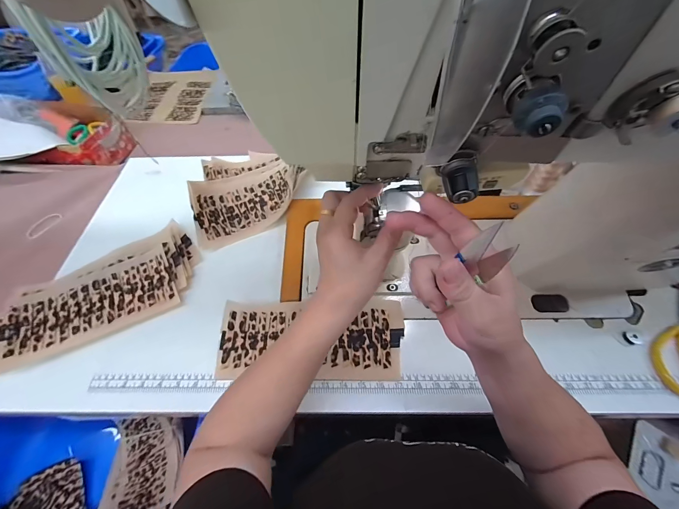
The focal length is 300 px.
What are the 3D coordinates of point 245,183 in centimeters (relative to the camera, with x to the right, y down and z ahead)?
(-18.5, -14.0, 58.3)

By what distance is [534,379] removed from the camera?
25.1cm

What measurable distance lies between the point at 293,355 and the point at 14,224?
0.691 m

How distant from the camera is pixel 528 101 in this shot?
0.140m

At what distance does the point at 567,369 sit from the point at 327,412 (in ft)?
1.134

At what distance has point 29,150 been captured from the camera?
76.5 centimetres

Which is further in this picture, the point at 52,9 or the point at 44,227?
the point at 44,227

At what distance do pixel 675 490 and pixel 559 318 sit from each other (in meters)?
0.682

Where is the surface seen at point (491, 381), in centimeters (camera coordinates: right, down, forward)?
(13.7, 11.5, 26.6)

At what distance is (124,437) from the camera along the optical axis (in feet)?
1.967

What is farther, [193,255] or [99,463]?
[99,463]

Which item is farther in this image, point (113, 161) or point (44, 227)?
point (113, 161)

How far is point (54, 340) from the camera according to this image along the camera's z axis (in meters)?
0.429

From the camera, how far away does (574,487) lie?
0.263m

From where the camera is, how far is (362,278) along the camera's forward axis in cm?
27.0

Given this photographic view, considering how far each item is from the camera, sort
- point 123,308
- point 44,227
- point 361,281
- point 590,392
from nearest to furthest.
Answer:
1. point 361,281
2. point 590,392
3. point 123,308
4. point 44,227

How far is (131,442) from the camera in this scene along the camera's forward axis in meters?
0.592

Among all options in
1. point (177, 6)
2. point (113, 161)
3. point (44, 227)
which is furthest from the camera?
point (113, 161)

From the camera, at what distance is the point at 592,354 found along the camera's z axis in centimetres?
42.6

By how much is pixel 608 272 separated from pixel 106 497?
94.8 cm

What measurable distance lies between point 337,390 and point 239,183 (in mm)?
418

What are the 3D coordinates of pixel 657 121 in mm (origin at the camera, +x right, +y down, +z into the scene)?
(172, -72, 160)

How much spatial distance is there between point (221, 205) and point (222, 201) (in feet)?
0.034
